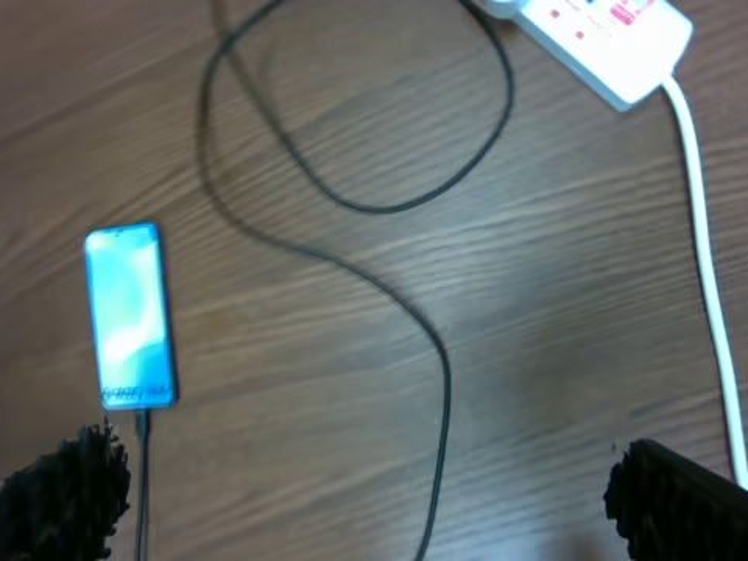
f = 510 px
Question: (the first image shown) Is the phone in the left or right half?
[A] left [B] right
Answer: [A] left

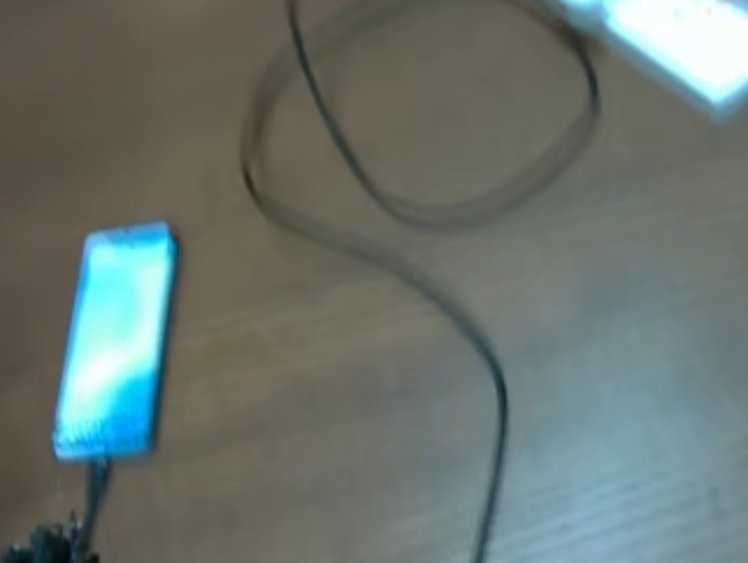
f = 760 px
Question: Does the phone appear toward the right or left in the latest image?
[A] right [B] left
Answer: [B] left

